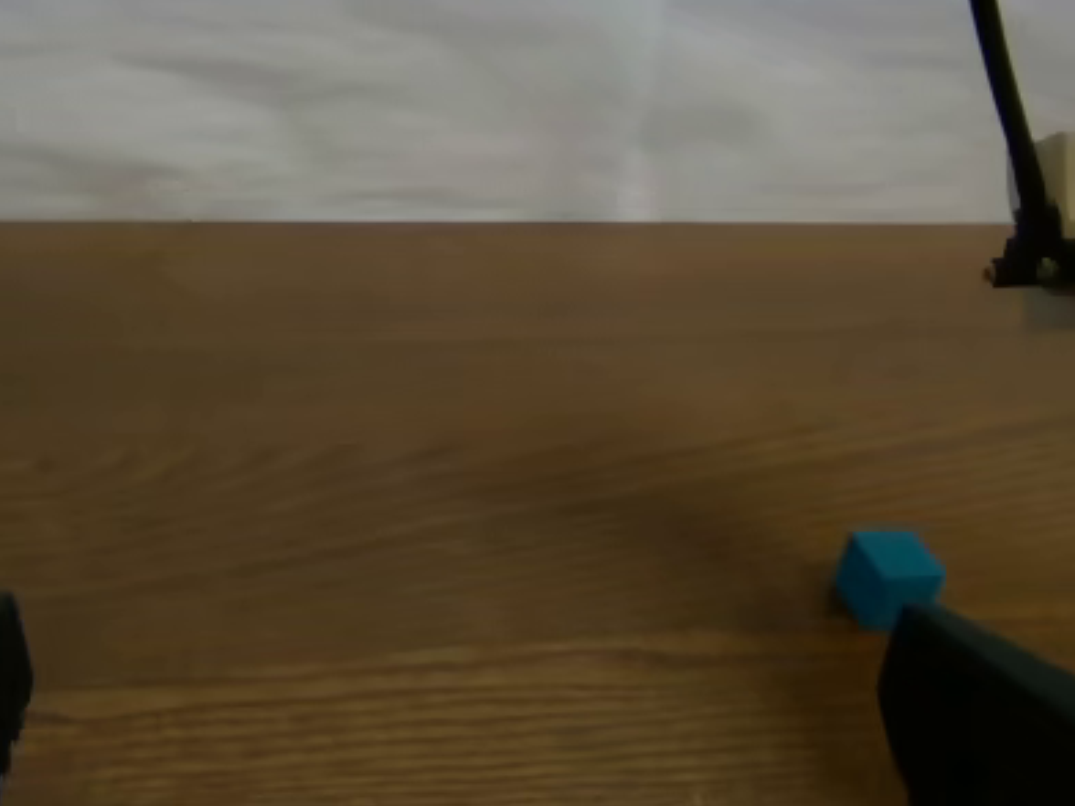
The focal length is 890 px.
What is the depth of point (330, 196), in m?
0.635
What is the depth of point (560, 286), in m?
0.577
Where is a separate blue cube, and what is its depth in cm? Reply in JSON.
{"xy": [892, 571], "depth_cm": 33.0}
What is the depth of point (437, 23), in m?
0.588
